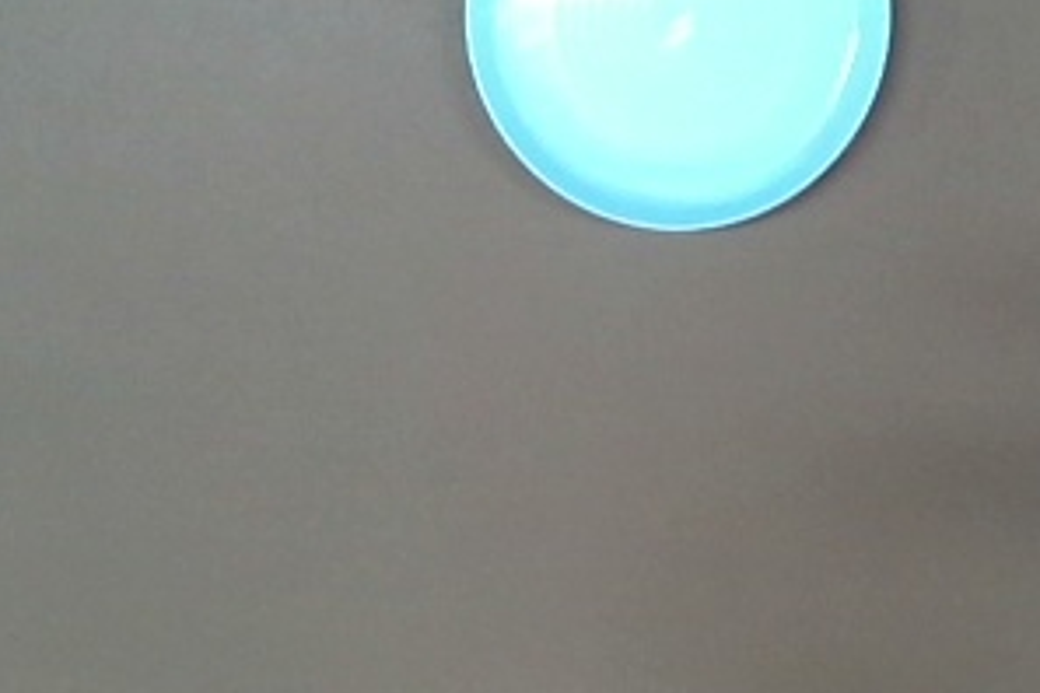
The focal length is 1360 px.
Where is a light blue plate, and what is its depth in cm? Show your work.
Location: (677, 19)
Opposite edges: (463, 14), (891, 14)
Size in the image = 891 − 463 = 428 px
Real size ≈ 18.7 cm
Distance from the camera = focal length × real size / size in the image = 1360 × 18.7 / 428 = 59.4 cm
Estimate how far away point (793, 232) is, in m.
0.620
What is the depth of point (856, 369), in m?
0.628
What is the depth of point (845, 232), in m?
0.619
